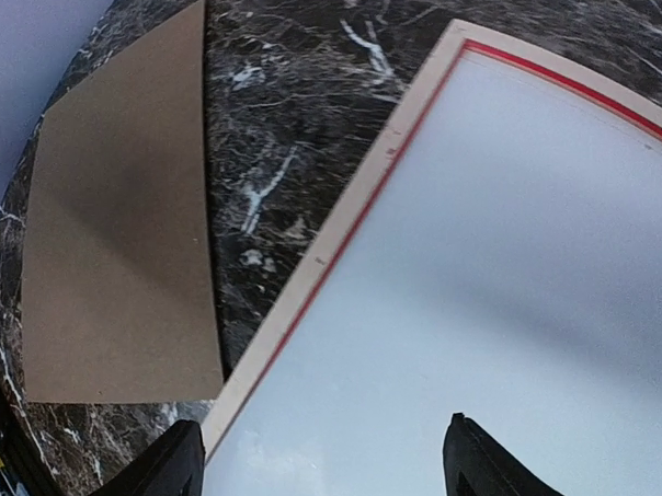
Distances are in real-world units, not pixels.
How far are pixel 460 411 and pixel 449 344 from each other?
1.50 inches

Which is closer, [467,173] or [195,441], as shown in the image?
[195,441]

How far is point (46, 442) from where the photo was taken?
28.7 centimetres

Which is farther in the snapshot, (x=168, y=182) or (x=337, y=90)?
(x=168, y=182)

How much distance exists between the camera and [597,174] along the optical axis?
0.183 metres

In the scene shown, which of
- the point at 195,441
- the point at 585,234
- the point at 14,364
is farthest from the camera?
the point at 14,364

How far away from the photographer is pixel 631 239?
169mm

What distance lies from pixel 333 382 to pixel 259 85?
0.754 feet

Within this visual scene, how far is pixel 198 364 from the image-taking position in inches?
9.47

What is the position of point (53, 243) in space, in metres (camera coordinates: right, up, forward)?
(-0.309, 0.006, 0.340)

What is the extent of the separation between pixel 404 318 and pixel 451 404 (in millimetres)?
56

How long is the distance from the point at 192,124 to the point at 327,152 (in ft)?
0.440

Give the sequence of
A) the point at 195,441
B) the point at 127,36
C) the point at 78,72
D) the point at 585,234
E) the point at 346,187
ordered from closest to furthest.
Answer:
the point at 195,441 → the point at 585,234 → the point at 346,187 → the point at 127,36 → the point at 78,72

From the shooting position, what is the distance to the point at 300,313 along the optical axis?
0.212 metres

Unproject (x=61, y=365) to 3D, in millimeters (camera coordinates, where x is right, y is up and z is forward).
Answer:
(-268, -117, 296)

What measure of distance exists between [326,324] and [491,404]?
0.107m

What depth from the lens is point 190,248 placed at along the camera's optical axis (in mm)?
267

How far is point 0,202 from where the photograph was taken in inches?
16.99

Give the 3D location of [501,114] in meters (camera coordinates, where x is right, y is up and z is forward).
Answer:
(0.108, 0.085, 0.212)

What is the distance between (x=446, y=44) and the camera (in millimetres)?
215

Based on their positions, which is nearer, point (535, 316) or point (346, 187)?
point (535, 316)

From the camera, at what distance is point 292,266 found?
0.236 meters

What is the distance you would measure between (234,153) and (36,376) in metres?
0.332
